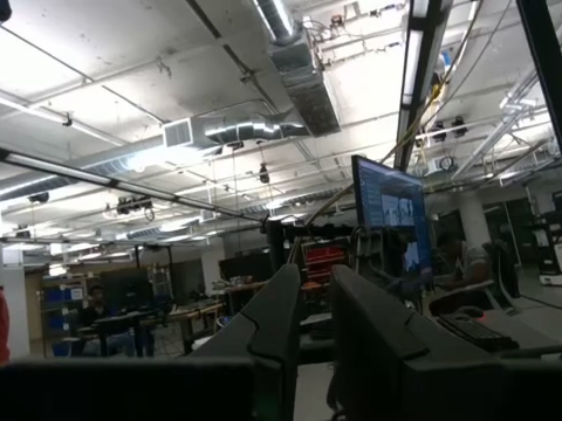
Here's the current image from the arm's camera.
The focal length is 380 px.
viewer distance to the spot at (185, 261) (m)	5.36
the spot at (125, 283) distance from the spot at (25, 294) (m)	1.80
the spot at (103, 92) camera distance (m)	3.15
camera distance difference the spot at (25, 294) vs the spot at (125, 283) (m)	0.67
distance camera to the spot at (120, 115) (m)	3.52
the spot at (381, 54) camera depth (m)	2.92
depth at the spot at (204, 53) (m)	2.85
